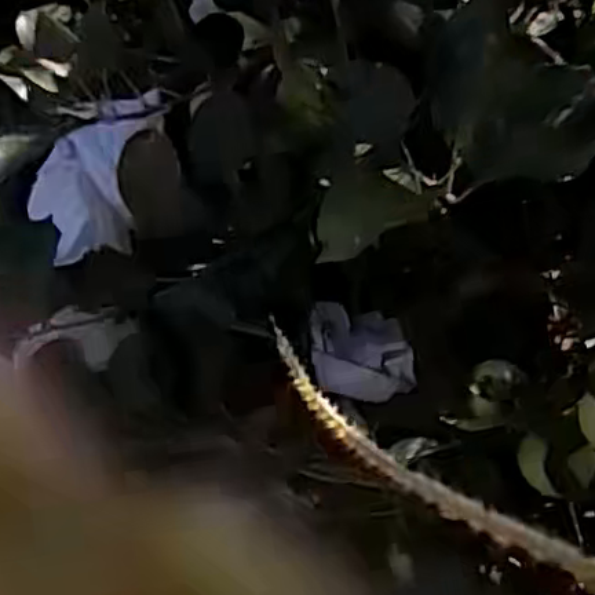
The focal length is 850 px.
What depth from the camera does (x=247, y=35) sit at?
27.63 inches

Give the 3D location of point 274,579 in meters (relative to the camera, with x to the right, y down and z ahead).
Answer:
(-0.024, 0.320, 0.937)

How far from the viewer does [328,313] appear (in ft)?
2.698

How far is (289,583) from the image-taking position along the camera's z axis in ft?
3.066

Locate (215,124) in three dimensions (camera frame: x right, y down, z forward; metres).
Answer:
(-0.062, -0.132, 0.687)

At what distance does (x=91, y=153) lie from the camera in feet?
3.206

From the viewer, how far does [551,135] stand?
0.480 meters

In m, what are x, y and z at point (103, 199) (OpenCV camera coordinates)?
(-0.210, -0.104, 0.963)

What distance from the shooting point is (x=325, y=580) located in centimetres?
92.5

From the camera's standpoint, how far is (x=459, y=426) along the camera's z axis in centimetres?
74.6

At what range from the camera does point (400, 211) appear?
1.641 ft

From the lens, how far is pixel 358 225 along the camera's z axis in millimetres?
486
